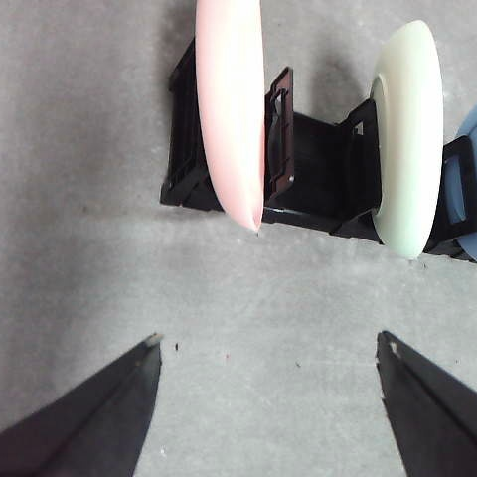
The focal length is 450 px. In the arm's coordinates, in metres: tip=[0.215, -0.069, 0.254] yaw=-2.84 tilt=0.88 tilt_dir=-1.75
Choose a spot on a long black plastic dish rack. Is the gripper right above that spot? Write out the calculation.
Long black plastic dish rack: pixel (318, 188)
Going straight down, the gripper lands at: (105, 397)
Offset right in the image ≈ 0.173 m
Offset up in the image ≈ 0.200 m
Image right, in the arm's axes = (cos(yaw), sin(yaw)) = (cos(-2.84), sin(-2.84)) = (-0.955, -0.297)
Image up, in the arm's axes = (-sin(yaw), cos(yaw)) = (0.297, -0.955)
Move = offset right × image right + offset up × image up = 0.173 × (-0.955, -0.297) + 0.200 × (0.297, -0.955) = (-0.106, -0.242) m
Goal = tip + move = (0.215, -0.069) + (-0.106, -0.242) = (0.109, -0.311) m
Length of the move = √((-0.106)² + (-0.242)²) = 0.264 m
Lined up (within 0.02 m)? 0.264 ≥ 0.02, so no
